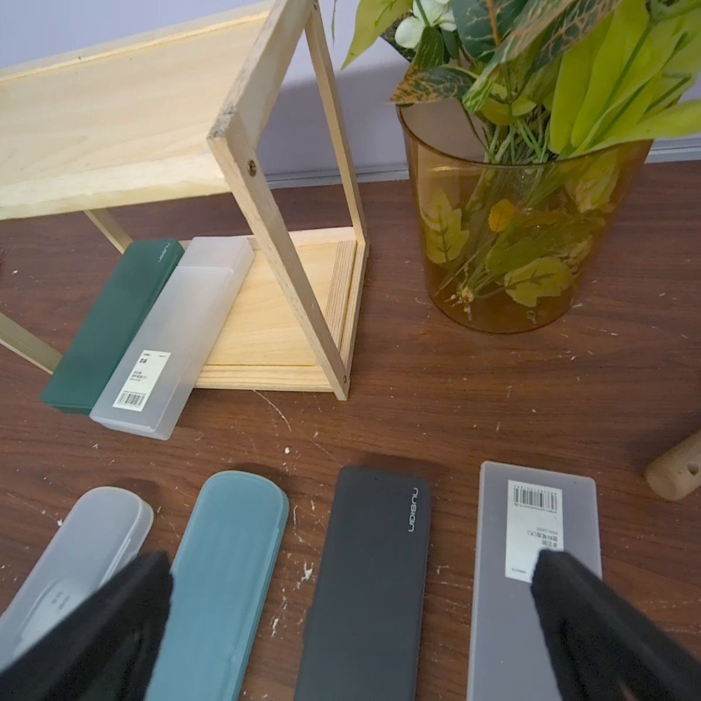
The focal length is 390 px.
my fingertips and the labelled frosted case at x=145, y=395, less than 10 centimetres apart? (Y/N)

N

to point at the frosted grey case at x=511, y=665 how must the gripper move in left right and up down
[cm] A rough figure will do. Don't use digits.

right by ten centimetres, then down by sixteen centimetres

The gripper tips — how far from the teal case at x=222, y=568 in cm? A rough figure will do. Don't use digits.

twenty-four centimetres

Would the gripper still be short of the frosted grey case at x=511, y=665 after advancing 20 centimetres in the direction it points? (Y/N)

N

